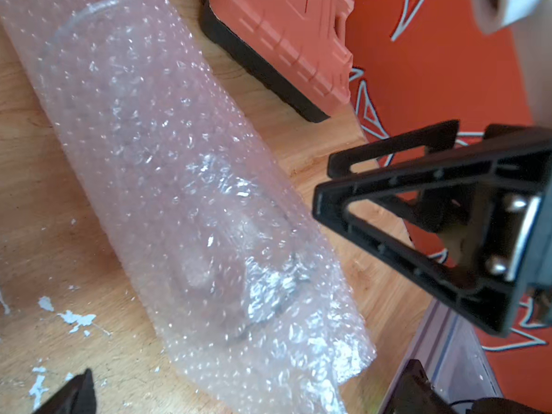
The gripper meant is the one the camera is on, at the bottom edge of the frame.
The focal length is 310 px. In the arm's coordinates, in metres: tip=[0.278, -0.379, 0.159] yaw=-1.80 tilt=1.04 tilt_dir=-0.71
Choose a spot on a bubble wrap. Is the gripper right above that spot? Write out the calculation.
Bubble wrap: pixel (185, 170)
Going straight down, the gripper lands at: (111, 371)
Error right in the image ~ -0.001 m
Error up in the image ~ 0.096 m
Image right, in the arm's axes = (cos(yaw), sin(yaw)) = (cos(-1.80), sin(-1.80)) = (-0.227, -0.974)
Image up, in the arm's axes = (-sin(yaw), cos(yaw)) = (0.974, -0.227)
Move = error right * image right + error up * image up = -0.001 * (-0.227, -0.974) + 0.096 * (0.974, -0.227) = (0.094, -0.021) m
Goal = tip + move = (0.278, -0.379) + (0.094, -0.021) = (0.372, -0.400) m
Distance to move = sqrt(0.094**2 + (-0.021)**2) = 0.096 m
Lined up (within 0.02 m)? 0.096 >= 0.02, so no
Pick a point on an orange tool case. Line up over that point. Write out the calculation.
Orange tool case: pixel (278, 3)
Going straight down, the gripper lands at: (111, 371)
Error right in the image ~ 0.094 m
Error up in the image ~ 0.320 m
Image right, in the arm's axes = (cos(yaw), sin(yaw)) = (cos(-1.80), sin(-1.80)) = (-0.227, -0.974)
Image up, in the arm's axes = (-sin(yaw), cos(yaw)) = (0.974, -0.227)
Move = error right * image right + error up * image up = 0.094 * (-0.227, -0.974) + 0.320 * (0.974, -0.227) = (0.290, -0.164) m
Goal = tip + move = (0.278, -0.379) + (0.290, -0.164) = (0.568, -0.543) m
Distance to move = sqrt(0.290**2 + (-0.164)**2) = 0.333 m
Already lined up (within 0.02 m)? 0.333 >= 0.02, so no
